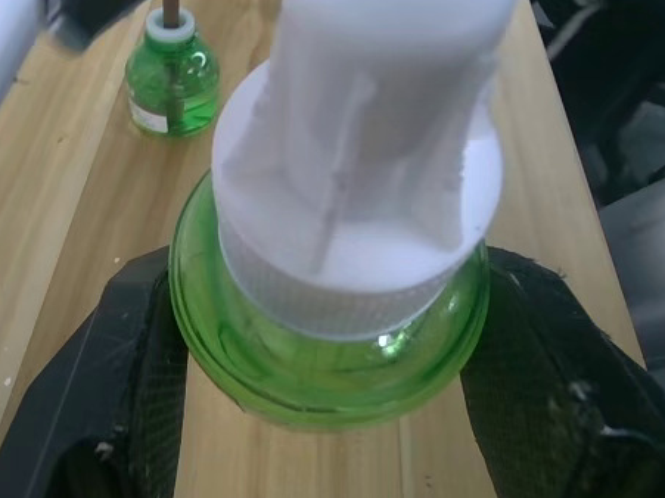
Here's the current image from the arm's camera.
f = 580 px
farther from lens, the white ribbed cap or the small green bottle at 173,71:
the small green bottle
the small green bottle at 173,71 physical width:
42 mm
